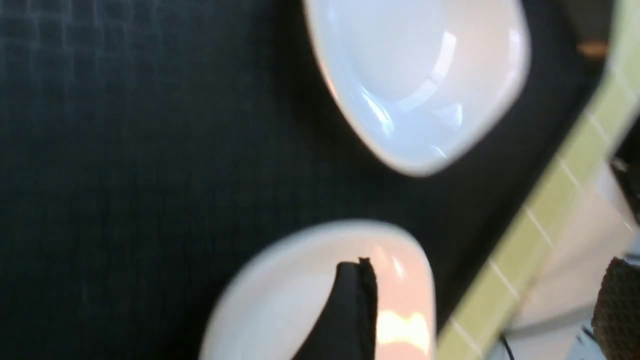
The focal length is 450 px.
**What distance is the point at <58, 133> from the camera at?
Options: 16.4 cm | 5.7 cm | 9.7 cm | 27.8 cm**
16.4 cm

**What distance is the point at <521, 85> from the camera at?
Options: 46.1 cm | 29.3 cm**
29.3 cm

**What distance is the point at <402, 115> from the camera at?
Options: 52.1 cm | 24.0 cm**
24.0 cm

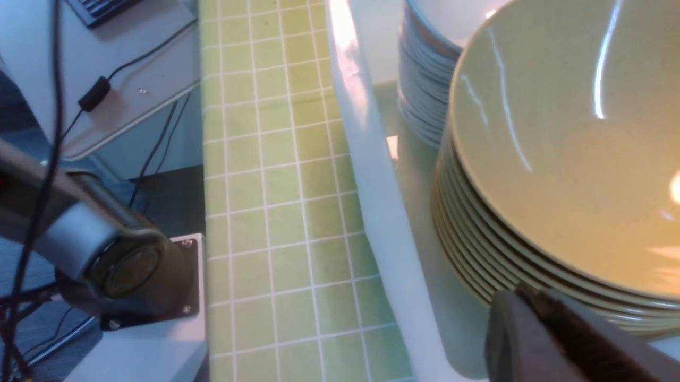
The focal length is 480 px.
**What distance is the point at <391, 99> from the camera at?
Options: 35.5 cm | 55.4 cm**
55.4 cm

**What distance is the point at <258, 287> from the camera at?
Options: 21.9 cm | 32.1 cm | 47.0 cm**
47.0 cm

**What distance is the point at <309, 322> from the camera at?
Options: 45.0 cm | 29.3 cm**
45.0 cm

